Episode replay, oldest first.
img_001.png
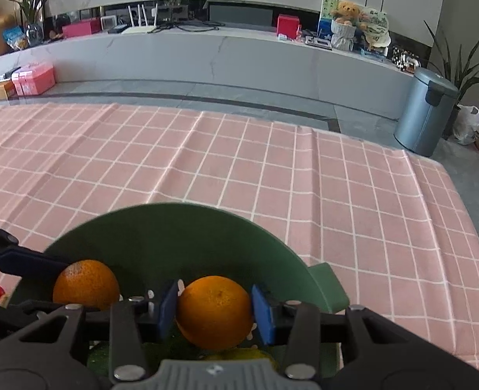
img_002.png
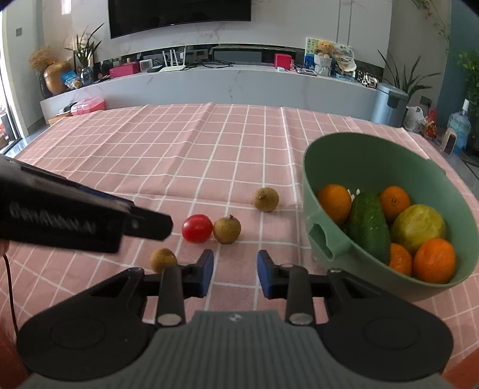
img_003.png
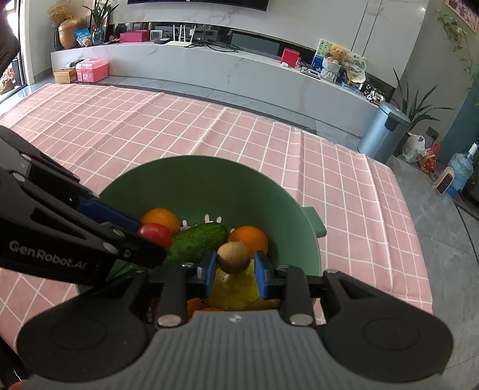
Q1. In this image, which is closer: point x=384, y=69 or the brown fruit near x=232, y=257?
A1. The brown fruit near x=232, y=257

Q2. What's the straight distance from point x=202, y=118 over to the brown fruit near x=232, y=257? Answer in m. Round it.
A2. 0.4 meters

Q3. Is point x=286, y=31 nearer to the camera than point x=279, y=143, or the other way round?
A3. Point x=279, y=143

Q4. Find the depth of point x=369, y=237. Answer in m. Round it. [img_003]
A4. 0.3 meters

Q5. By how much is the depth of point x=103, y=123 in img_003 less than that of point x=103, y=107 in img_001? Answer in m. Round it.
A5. 0.1 meters

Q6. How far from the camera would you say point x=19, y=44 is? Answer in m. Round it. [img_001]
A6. 1.5 meters

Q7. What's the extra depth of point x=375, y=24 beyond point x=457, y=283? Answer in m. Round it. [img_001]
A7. 1.1 meters

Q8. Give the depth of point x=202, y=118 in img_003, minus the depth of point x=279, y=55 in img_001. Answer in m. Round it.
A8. -1.0 meters

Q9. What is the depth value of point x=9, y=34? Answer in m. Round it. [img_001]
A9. 1.5 meters

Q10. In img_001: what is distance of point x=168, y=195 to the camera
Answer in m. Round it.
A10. 0.3 meters

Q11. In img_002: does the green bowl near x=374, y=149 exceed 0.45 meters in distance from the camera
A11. No

